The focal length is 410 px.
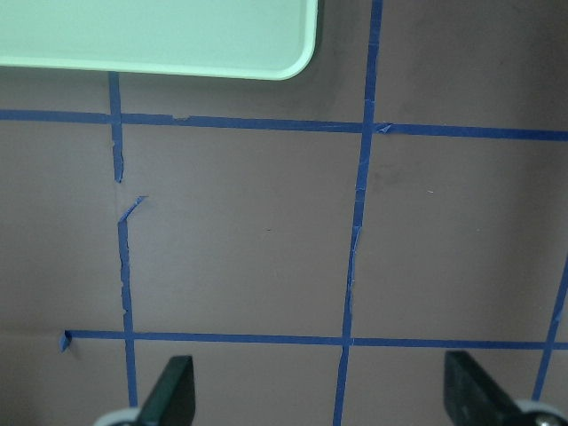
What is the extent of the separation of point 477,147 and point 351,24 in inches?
6.88

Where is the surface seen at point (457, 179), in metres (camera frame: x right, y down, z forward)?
(0.177, -0.036, 0.424)

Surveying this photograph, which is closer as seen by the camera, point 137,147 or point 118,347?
point 137,147

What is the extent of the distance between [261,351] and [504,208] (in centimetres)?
31.0

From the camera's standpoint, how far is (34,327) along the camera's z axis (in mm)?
459

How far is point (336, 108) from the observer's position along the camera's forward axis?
1.315 feet

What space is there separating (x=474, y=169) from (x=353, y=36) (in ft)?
0.594

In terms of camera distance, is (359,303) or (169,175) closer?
(169,175)

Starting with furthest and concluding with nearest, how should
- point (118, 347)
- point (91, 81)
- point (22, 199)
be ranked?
point (118, 347) > point (22, 199) > point (91, 81)

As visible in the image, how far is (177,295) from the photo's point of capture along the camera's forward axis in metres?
0.452

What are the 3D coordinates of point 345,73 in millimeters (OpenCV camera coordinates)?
(58, -134, 392)

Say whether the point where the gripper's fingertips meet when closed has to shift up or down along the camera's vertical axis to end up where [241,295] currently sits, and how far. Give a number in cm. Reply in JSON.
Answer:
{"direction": "down", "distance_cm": 3.2}

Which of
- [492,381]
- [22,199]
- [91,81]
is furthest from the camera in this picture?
[22,199]

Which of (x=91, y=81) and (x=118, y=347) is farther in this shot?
(x=118, y=347)

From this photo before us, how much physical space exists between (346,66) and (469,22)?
0.119 meters

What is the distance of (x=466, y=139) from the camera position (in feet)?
1.354

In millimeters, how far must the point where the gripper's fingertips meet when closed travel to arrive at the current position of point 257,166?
278

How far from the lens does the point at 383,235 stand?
43.9 centimetres

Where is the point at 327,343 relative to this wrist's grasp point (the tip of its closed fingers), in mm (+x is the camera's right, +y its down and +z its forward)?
(37, 90, 314)

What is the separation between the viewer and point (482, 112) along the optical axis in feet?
1.330

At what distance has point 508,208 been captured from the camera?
0.434 metres

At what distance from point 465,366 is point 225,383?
406mm

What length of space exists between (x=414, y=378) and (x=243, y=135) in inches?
13.66

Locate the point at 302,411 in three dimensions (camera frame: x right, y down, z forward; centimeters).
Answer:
(2.1, 23.9, 50.0)

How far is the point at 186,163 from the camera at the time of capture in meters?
0.412

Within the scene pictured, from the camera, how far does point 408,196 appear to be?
428mm

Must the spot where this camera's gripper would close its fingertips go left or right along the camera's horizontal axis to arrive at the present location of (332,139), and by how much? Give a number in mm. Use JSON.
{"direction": "right", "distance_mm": 35}
